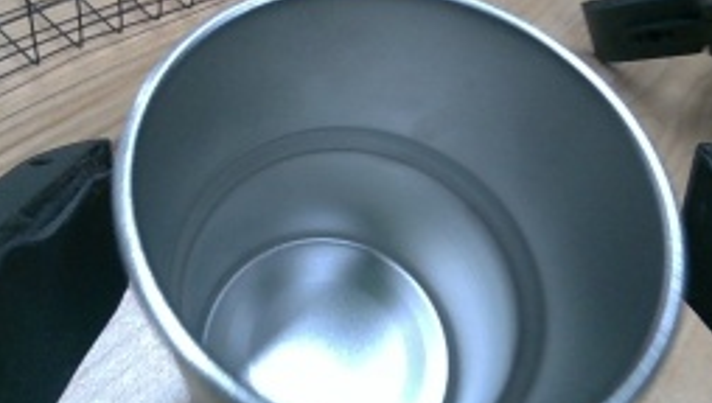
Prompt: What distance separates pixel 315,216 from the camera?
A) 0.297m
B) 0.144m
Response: B)

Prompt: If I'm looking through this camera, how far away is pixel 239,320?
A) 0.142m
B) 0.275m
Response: A)

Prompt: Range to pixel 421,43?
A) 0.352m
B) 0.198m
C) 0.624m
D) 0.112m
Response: D)

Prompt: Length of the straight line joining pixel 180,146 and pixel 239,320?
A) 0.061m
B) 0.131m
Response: A)

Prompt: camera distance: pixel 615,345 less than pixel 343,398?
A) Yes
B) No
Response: A)

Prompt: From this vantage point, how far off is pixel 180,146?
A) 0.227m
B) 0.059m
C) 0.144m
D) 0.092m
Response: D)

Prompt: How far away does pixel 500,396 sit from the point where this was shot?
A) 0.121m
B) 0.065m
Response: A)

